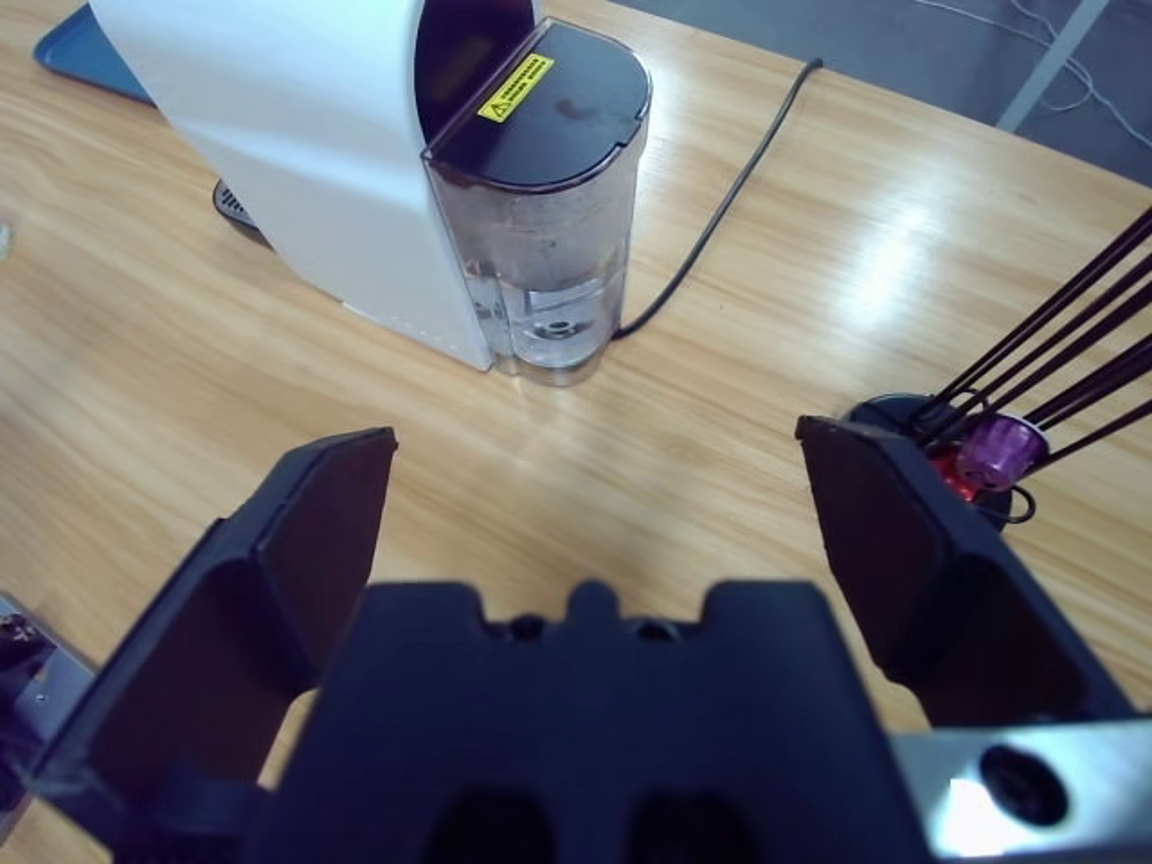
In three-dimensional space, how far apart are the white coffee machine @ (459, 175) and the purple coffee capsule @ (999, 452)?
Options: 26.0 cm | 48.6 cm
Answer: 26.0 cm
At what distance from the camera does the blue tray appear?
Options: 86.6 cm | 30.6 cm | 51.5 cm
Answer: 51.5 cm
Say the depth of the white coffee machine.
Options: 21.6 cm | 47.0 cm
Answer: 21.6 cm
